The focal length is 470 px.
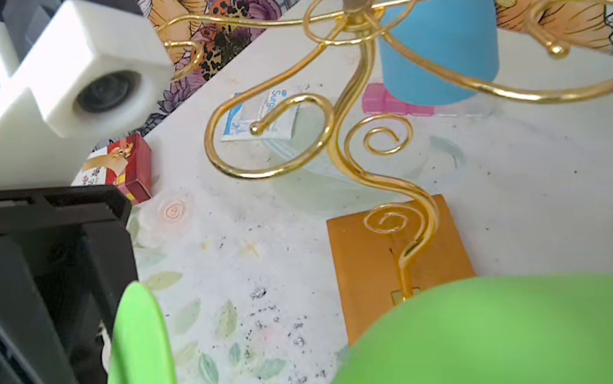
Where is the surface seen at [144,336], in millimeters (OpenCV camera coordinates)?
(-38, 31, 106)

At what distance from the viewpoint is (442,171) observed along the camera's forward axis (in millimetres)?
580

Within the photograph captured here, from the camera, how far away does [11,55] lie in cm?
12.1

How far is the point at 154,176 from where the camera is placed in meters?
0.687

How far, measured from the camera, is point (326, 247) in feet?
1.825

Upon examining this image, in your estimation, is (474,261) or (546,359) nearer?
(546,359)

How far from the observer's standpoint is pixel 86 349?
170mm

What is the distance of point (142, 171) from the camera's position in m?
0.660

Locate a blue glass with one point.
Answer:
[439, 25]

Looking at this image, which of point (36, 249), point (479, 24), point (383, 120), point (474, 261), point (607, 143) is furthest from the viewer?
point (383, 120)

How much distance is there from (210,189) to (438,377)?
52.7 cm

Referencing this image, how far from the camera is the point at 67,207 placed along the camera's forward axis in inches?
6.30

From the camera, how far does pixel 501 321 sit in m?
0.158

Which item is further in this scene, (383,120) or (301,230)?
(383,120)

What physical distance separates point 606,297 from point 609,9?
557 millimetres

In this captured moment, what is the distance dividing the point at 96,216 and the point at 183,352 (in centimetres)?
39.3

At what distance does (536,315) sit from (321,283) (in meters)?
0.382

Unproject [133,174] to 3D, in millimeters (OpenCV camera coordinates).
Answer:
(-247, -21, 638)
